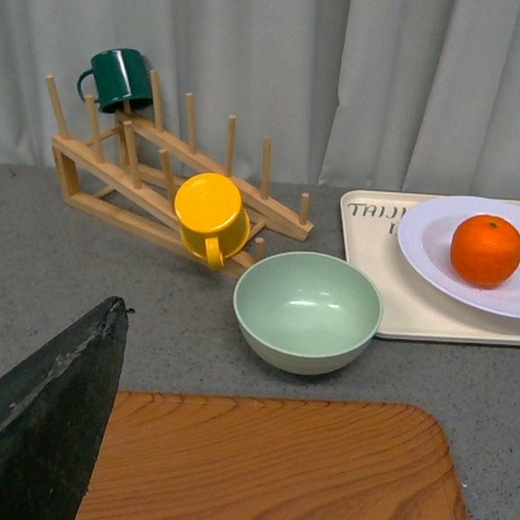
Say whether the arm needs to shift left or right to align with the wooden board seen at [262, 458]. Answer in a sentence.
To reach the wooden board, the hand has to go left.

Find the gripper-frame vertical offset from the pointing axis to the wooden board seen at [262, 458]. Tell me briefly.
Move 10.7 inches down.

